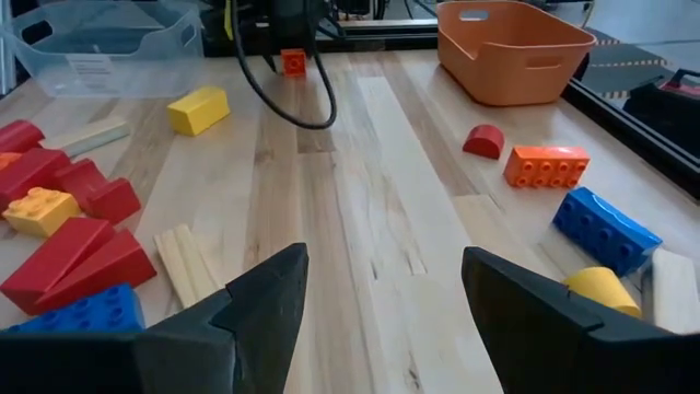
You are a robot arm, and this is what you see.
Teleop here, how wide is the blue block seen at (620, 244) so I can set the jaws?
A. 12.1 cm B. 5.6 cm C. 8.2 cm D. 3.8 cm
D.
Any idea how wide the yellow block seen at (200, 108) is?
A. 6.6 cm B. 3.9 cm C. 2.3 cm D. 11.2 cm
B.
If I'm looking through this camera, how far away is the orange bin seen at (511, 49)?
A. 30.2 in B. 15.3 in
B.
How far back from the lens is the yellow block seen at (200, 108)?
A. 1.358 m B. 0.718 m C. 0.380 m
C.
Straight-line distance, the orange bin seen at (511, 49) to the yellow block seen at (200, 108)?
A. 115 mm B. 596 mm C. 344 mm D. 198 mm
C.
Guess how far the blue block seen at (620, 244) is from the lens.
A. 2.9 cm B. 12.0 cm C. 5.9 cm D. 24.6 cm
D.
